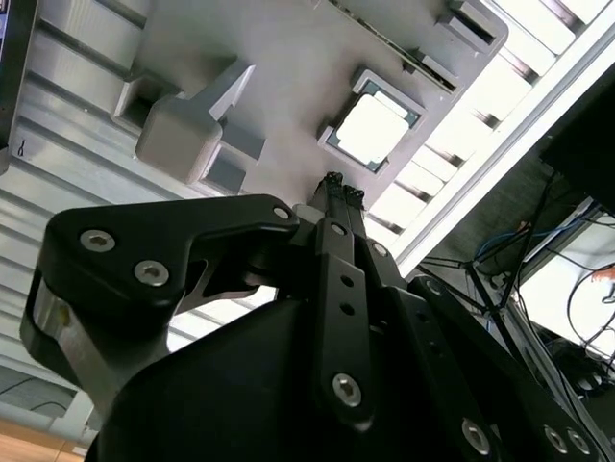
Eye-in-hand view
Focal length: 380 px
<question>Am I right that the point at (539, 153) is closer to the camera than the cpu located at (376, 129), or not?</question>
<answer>No</answer>
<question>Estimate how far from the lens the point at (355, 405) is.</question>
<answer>6.2 centimeters</answer>
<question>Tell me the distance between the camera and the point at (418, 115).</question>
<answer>27.9 centimeters</answer>
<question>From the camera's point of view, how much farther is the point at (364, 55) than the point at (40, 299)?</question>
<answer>19.0 centimeters</answer>
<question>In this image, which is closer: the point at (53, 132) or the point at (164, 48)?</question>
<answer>The point at (164, 48)</answer>
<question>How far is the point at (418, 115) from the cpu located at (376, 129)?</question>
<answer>3.2 centimeters</answer>
